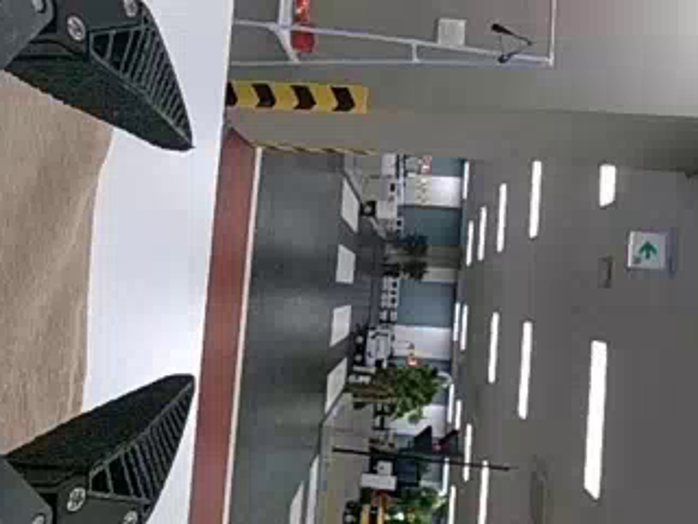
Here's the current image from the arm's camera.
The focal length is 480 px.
Tell me the distance between the camera and the point at (x=435, y=188).
990 cm
What's the distance from my viewpoint to the point at (x=251, y=407)?
356 cm
How far off is the point at (x=315, y=300) from whoever took this picture?
546 cm
Where along the depth axis is the point at (x=339, y=324), counting from the camera?
738 cm
Does the point at (x=376, y=210) lie farther from the camera than the point at (x=417, y=193)?
no
For this image, determine the depth of the point at (x=428, y=483).
1074 cm
